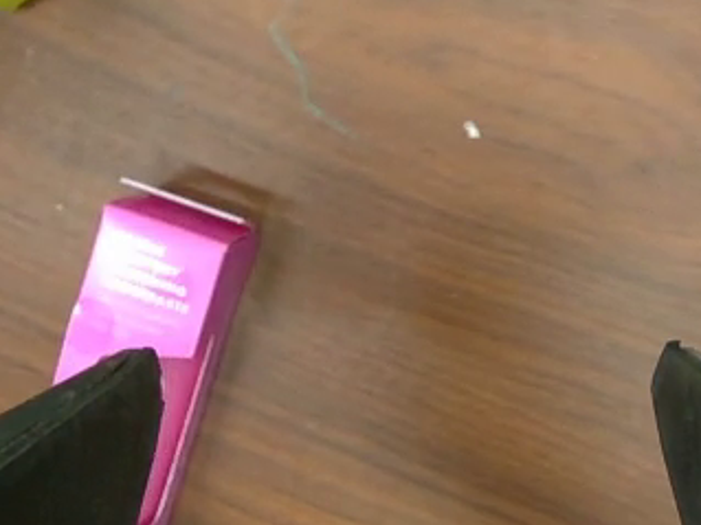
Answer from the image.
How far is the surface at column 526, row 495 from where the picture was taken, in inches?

10.9in

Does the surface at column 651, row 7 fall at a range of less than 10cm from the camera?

Nope

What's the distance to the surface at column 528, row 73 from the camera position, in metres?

0.254m

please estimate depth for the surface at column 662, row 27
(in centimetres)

24.7cm

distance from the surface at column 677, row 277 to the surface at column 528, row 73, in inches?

3.0in

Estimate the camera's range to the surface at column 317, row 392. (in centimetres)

27.9cm

